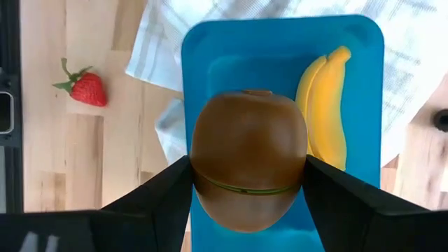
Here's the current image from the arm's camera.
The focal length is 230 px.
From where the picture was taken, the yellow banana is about 17.4 cm away.
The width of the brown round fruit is 4.7 cm.
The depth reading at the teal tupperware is 17.6 cm.
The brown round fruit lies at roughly 8.4 cm from the camera.
